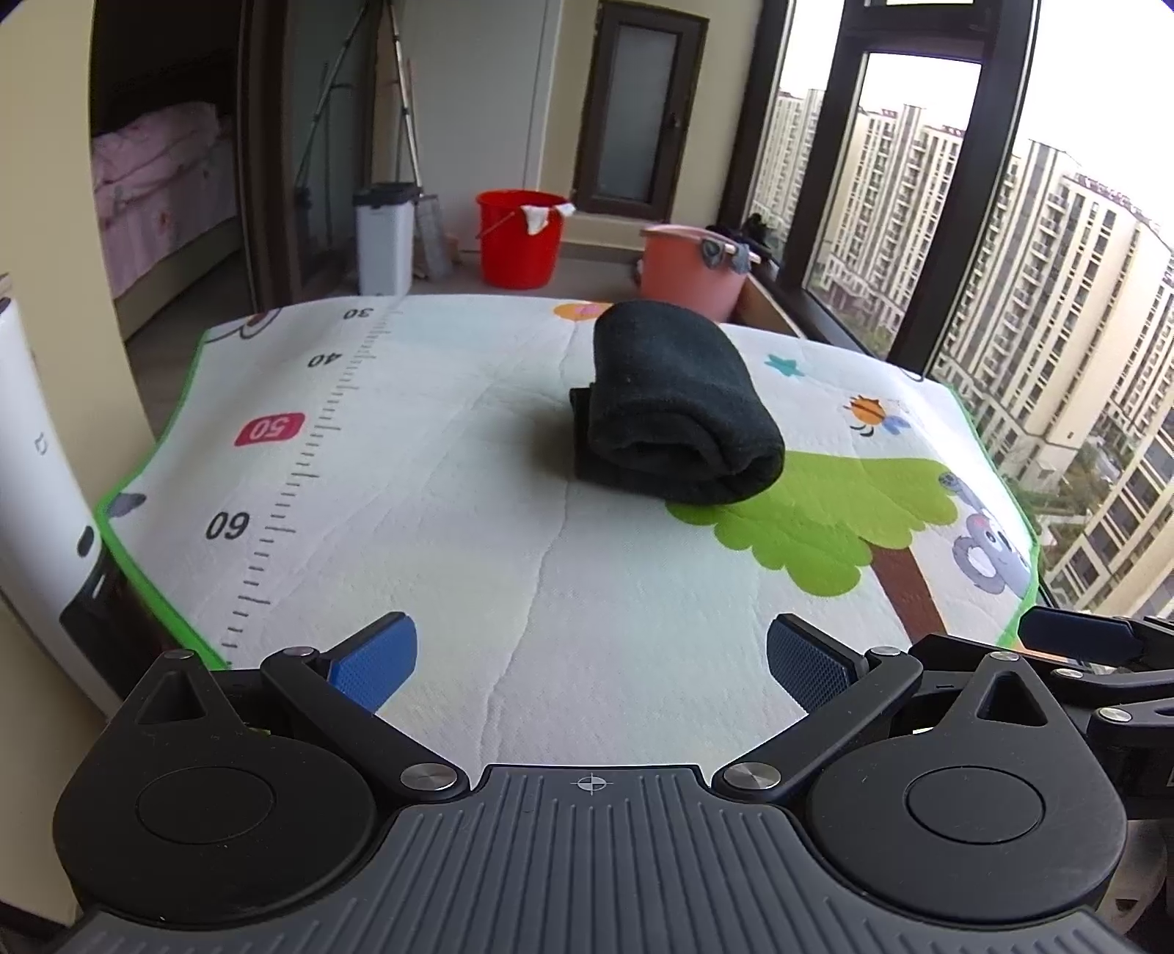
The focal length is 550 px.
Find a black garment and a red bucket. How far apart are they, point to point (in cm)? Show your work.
Black garment: pixel (670, 422), depth ≈ 30.1 cm
Red bucket: pixel (515, 260), depth ≈ 181.4 cm
Difference across the image ≈ 80.6 cm
Depth difference = 181.4 - 30.1 = 151.3 cm
Distance = sqrt(difference across the image^2 + depth difference^2) = sqrt(80.6^2 + 151.3^2) = 171.4 cm
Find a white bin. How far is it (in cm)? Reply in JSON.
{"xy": [385, 207], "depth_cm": 148.3}
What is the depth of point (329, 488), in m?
0.34
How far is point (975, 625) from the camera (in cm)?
29.4
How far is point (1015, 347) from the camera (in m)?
0.83
